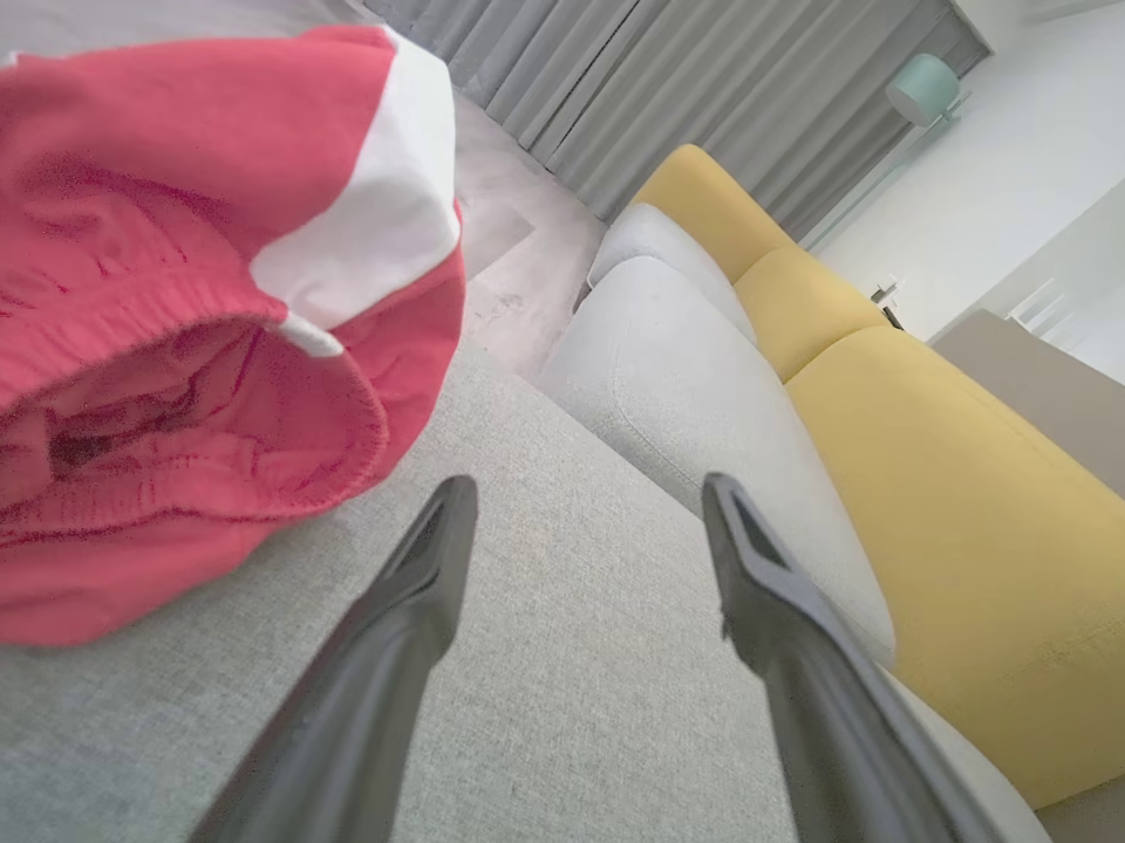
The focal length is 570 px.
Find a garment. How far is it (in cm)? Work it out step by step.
Pixel: (150, 279)
Edges: (150, 46), (150, 610)
Size in the image = 610 − 46 = 564 px
Real size ≈ 13.0 cm
Depth = focal length × real size / size in the image = 570 × 13.0 / 564 = 13.1 cm
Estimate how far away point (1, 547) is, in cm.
12.8
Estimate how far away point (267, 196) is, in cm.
13.3
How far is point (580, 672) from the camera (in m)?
0.253
